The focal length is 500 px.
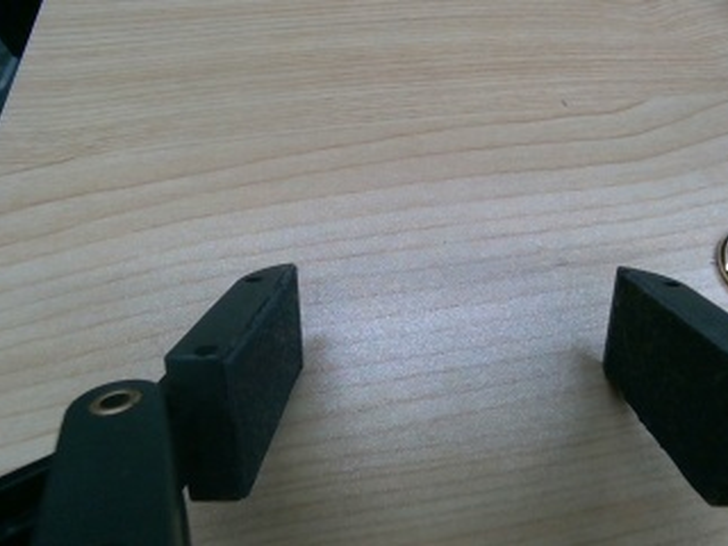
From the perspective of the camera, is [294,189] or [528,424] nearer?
[528,424]

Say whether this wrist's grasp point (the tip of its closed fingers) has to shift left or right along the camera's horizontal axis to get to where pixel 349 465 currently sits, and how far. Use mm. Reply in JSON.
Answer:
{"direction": "left", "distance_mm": 22}

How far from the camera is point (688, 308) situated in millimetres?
70

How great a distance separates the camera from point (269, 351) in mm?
78

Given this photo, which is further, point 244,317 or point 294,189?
point 294,189

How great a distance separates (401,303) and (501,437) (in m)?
0.036

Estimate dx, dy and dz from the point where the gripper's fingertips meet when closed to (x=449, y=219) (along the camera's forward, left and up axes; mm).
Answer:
(11, -2, 21)

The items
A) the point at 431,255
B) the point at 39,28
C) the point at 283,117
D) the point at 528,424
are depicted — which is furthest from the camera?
the point at 39,28

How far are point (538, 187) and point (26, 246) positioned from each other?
0.422 ft

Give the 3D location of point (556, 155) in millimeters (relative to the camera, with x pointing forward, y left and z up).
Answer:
(131, -53, 32)

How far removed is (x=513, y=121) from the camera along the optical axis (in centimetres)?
13.8

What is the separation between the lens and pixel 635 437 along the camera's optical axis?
9.4cm

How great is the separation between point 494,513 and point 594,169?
0.090 meters

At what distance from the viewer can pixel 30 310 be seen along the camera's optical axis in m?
0.118

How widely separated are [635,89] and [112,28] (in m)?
0.169

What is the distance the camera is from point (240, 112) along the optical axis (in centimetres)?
14.7

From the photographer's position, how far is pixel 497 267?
0.115 meters

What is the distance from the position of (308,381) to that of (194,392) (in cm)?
4.2

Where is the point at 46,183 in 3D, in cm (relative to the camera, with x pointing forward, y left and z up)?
(13.7, 8.3, 2.4)

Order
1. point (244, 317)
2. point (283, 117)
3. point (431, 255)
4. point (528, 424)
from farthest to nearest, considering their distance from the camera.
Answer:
1. point (283, 117)
2. point (431, 255)
3. point (528, 424)
4. point (244, 317)

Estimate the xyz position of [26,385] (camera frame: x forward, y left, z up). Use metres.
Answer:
(0.109, 0.070, -0.024)

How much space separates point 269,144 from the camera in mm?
139

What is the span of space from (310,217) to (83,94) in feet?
0.279

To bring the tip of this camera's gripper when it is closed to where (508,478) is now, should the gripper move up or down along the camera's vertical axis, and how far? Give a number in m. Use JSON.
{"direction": "down", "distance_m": 0.032}

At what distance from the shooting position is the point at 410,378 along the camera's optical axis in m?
0.104

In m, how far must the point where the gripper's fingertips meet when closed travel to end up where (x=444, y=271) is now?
0.009
